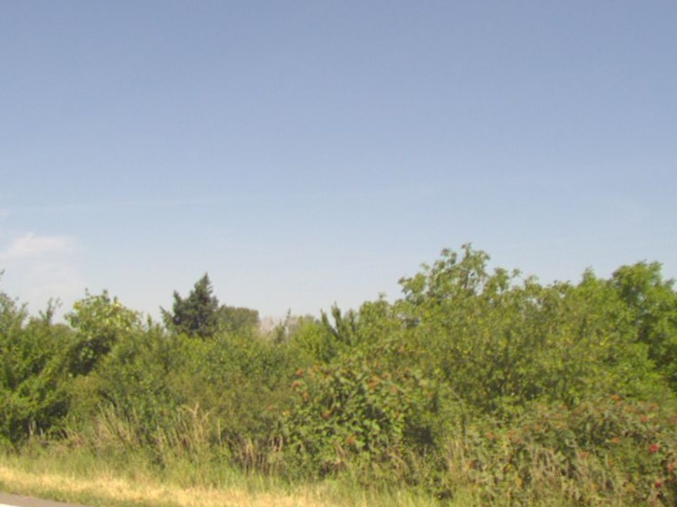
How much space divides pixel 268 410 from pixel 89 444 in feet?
11.3

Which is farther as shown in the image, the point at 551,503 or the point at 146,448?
the point at 146,448

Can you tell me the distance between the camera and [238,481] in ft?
34.7

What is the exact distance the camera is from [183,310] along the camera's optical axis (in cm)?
7422

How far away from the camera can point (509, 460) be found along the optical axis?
34.3 ft

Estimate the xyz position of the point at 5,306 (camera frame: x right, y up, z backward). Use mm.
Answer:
(-5570, -840, -15088)

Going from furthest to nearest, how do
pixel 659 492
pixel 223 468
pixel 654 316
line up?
1. pixel 654 316
2. pixel 223 468
3. pixel 659 492

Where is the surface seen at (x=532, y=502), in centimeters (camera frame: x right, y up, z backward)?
(191, -241, -935)

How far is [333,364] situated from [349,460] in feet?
7.33

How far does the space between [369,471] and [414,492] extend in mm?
628

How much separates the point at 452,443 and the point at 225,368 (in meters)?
4.69

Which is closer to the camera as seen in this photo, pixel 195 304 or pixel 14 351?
pixel 14 351

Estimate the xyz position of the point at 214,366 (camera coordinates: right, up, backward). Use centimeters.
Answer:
(-194, -171, -1440)

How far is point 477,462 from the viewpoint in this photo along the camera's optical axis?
10.1m

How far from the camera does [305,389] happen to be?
1371 cm

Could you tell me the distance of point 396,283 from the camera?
139 ft

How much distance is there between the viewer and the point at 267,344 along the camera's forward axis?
14.4 m

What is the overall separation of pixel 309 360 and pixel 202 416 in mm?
2856

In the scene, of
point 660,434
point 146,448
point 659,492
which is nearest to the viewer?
point 659,492

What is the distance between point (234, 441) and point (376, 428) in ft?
6.89

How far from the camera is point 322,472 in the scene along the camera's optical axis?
10849mm

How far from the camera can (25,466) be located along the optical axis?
40.7ft
